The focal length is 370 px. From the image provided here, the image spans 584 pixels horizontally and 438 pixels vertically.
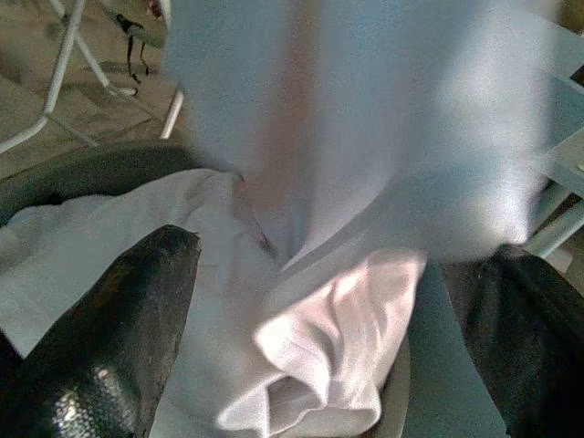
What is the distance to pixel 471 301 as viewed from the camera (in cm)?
8.4

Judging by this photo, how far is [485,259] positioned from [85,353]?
7.7 centimetres

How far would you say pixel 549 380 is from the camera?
0.064m

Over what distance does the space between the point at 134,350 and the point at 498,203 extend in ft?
0.253

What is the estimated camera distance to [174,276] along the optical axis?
0.085 metres

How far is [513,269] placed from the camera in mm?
74

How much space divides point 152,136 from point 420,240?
3.936ft

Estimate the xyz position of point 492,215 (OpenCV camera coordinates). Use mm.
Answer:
(43, -1, 78)

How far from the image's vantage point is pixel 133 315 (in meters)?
0.065

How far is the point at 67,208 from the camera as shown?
0.865ft

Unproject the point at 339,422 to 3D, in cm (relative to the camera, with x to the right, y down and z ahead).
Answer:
(2.5, 10.9, 19.7)

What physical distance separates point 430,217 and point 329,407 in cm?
14.5

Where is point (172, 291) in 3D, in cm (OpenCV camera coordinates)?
(-2.7, 1.7, 8.4)

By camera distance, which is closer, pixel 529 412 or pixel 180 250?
pixel 529 412

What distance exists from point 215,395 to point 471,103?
141 mm

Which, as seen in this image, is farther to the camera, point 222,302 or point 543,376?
point 222,302

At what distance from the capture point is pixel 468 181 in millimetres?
75

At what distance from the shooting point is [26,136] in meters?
1.010

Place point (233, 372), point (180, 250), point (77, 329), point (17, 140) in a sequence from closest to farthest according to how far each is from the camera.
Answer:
point (77, 329), point (180, 250), point (233, 372), point (17, 140)

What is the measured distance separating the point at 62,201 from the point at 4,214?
1.45 inches

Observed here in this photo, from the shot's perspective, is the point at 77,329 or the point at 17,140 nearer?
the point at 77,329

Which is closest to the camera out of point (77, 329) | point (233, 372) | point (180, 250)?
point (77, 329)

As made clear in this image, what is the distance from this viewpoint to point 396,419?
9.00 inches
